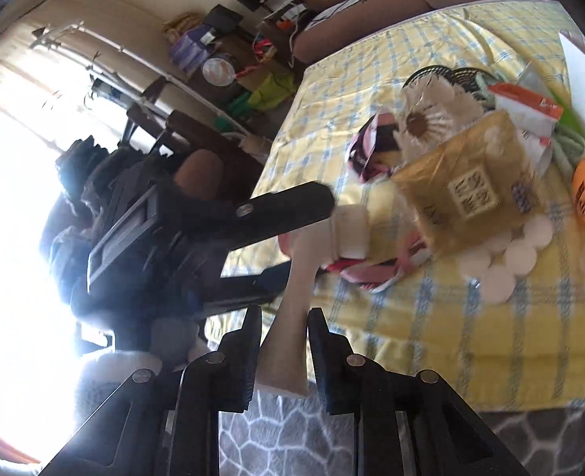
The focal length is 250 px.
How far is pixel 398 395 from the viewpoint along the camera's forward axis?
0.206 feet

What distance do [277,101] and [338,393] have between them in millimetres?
1344

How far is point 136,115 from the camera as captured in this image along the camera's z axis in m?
0.822

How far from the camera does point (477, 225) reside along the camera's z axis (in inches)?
3.90

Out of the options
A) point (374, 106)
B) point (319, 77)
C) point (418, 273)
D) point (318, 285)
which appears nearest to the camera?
point (418, 273)

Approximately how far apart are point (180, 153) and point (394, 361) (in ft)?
3.016

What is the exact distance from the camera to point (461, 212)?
101 mm

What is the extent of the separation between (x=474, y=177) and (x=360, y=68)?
0.311 metres

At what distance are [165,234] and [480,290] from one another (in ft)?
0.501

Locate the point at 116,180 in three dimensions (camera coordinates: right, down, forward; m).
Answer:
(-0.643, -0.221, 0.715)

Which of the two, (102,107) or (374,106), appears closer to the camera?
(374,106)

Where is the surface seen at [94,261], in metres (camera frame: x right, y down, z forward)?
(-0.104, 0.011, 0.098)

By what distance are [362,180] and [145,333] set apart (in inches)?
7.29

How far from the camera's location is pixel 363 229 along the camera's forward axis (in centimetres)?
14.4

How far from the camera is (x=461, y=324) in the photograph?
0.099 meters

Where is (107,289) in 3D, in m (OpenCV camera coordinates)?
(-0.094, 0.025, 0.097)

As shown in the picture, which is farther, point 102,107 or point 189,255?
point 102,107

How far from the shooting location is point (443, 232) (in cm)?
10.9

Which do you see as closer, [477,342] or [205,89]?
[477,342]

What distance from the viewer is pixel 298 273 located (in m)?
0.134

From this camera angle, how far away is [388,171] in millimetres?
178

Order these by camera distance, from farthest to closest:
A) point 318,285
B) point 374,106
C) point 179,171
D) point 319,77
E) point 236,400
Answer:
point 179,171 → point 319,77 → point 374,106 → point 318,285 → point 236,400

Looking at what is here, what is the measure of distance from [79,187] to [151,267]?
38.70 inches
